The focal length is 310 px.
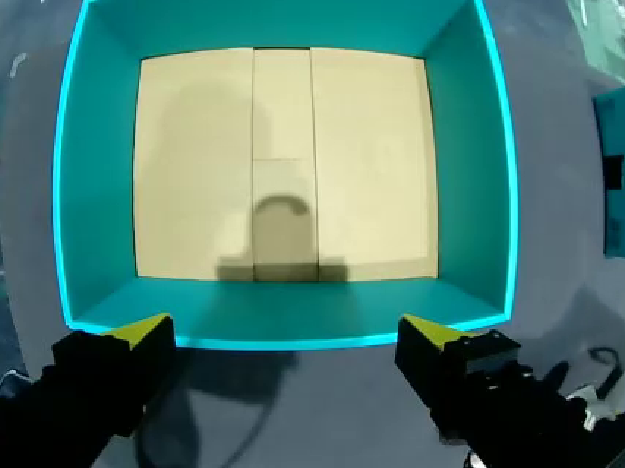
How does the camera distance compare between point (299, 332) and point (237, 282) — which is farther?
point (237, 282)

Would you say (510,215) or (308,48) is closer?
(510,215)

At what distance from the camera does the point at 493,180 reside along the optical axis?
0.759ft

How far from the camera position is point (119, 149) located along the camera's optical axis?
279 mm

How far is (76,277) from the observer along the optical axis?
0.206 meters

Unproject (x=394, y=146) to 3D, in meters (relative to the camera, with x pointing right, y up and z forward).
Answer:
(0.094, 0.097, 0.333)

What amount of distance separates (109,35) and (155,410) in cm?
47.3

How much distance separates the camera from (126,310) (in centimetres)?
23.0

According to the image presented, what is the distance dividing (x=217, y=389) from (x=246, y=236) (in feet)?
0.677

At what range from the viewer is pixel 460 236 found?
11.72 inches

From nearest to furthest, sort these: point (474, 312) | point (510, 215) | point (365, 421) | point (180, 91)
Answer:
point (510, 215)
point (474, 312)
point (180, 91)
point (365, 421)

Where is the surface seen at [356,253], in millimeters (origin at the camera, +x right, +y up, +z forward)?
(48, -22, 341)

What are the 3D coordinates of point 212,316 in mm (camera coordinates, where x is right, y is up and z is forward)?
(-80, -69, 239)

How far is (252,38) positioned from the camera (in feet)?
0.944

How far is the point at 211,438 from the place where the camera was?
357 mm

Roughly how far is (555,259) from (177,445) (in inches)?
25.15

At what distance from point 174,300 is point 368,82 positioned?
311mm

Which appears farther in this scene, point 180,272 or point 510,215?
point 180,272

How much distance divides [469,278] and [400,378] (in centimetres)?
17.2

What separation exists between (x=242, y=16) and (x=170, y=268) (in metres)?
0.283

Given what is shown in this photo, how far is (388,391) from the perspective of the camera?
1.205ft

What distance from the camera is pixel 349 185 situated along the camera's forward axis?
1.094 feet

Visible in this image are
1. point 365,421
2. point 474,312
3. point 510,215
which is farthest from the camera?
point 365,421
